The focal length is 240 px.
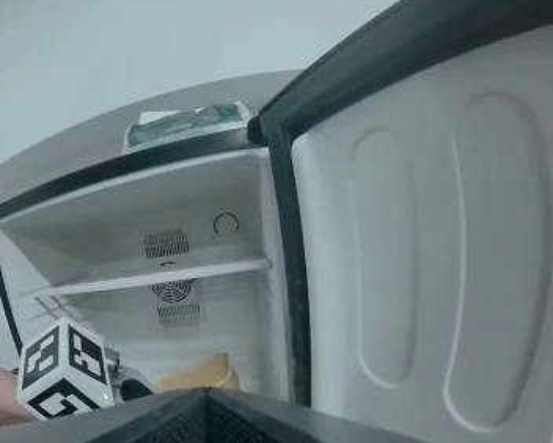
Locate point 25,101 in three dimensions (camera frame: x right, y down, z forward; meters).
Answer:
(-0.640, -0.388, 0.415)

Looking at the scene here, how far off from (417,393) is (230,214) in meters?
0.378

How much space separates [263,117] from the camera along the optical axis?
0.190 m

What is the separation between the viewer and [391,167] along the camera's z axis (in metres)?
0.122

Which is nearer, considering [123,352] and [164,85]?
[123,352]

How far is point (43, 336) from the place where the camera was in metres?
0.134

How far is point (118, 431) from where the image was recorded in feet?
0.135

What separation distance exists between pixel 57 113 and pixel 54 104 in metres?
0.033

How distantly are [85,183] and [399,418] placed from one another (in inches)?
13.51

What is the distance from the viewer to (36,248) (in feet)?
0.825

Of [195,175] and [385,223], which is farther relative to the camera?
[195,175]

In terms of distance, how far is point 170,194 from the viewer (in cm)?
30.2

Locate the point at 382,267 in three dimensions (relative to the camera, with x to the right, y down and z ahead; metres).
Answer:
(0.059, 0.024, 0.131)

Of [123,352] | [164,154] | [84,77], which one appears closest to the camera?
[164,154]

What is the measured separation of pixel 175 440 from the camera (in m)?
0.055

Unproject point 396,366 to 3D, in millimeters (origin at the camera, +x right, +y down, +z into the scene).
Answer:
(75, 79, 121)

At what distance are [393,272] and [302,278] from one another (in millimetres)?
64

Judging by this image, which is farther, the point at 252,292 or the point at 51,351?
the point at 252,292

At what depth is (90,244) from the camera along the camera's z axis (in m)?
0.385

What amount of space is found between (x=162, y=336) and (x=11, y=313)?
0.953 feet

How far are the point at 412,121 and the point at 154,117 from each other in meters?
0.352

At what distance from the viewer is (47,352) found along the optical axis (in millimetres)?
119

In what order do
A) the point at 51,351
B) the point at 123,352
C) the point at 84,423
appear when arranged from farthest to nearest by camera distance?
the point at 123,352, the point at 51,351, the point at 84,423
